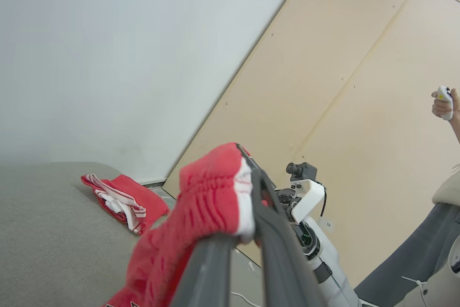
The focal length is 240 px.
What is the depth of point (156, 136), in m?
1.224
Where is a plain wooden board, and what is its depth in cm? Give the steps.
Location: (336, 13)
Endpoints: (250, 55), (325, 109)
Size in the image = √((325 − 250)² + (109 − 55)²) = 92 px
Physical size ≈ 53.2 cm
Depth = focal length × physical size / size in the image = 240 × 53.2 / 92 = 138.8 cm
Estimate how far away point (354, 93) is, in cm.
127.4
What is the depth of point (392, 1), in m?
1.213
